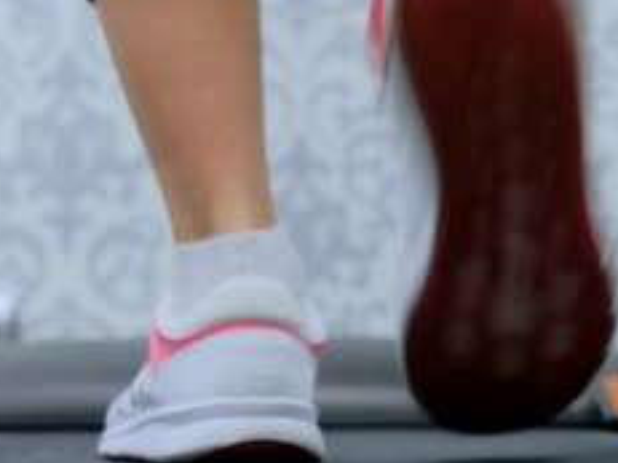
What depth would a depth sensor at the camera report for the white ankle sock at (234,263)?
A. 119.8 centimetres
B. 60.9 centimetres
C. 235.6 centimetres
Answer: B.
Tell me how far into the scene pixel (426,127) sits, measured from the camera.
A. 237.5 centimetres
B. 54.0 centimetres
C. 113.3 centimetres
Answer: B.
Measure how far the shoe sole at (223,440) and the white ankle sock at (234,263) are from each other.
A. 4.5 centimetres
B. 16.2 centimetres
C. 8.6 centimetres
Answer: C.
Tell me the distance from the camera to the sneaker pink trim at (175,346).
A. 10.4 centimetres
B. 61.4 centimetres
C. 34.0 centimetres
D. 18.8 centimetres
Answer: B.
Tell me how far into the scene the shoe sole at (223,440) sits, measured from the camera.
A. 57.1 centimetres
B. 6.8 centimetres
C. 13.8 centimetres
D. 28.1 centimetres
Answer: A.
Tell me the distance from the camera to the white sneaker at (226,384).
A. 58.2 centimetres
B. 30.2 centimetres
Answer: A.
